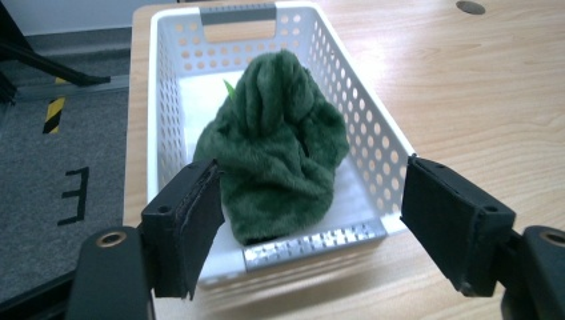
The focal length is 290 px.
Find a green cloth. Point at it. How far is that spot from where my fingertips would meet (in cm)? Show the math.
Where the fingertips would meet: at (307, 179), depth: about 11.4 cm
Green cloth: at (273, 146), depth: about 19.5 cm
Ahead = object depth - fingertip depth = 19.5 - 11.4 = 8.1 cm
Right of the fingertips: about -1.6 cm
Down from the fingertips: about -1.7 cm
Straight-line distance = sqrt(ahead^2 + right^2 + down^2) = sqrt(8.1^2 + (-1.6)^2 + (-1.7)^2) = 8.4 cm
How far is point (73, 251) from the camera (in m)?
0.797
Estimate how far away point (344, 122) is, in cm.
23.7
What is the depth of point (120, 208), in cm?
87.6
